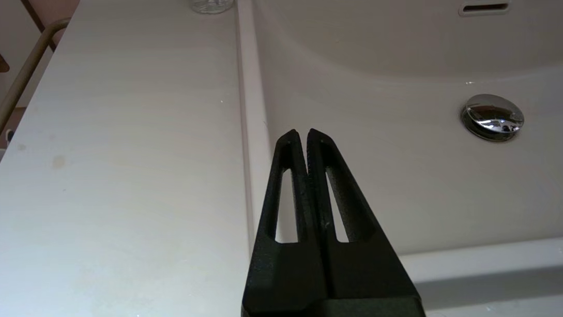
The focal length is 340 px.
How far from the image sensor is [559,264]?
8.04 inches

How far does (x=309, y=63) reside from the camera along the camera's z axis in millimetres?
430

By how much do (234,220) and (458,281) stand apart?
0.169 m

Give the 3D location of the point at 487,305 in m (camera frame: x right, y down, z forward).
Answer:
(0.145, 0.104, 0.238)

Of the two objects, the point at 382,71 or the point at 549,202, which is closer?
the point at 549,202

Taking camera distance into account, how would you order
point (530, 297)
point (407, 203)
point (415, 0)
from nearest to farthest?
point (530, 297), point (407, 203), point (415, 0)

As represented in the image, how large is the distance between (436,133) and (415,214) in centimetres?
12.0

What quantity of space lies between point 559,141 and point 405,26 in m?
0.216

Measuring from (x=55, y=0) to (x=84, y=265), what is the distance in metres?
0.461

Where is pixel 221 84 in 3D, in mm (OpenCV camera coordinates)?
(-71, -88, 393)

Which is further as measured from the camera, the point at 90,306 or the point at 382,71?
the point at 382,71

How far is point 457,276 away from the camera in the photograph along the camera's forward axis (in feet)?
0.659

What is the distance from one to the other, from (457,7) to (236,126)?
1.000 ft

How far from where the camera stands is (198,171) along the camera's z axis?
0.318 m

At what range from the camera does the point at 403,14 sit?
40.7 cm

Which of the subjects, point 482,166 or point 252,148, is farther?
point 482,166

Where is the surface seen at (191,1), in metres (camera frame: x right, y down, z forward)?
(-0.129, -0.223, 0.472)

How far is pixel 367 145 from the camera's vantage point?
1.232 ft

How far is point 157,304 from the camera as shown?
244 mm

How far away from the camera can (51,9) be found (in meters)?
0.524

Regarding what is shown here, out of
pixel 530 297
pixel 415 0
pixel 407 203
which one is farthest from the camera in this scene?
pixel 415 0

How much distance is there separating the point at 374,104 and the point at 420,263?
0.257m

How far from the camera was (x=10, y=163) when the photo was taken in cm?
32.6
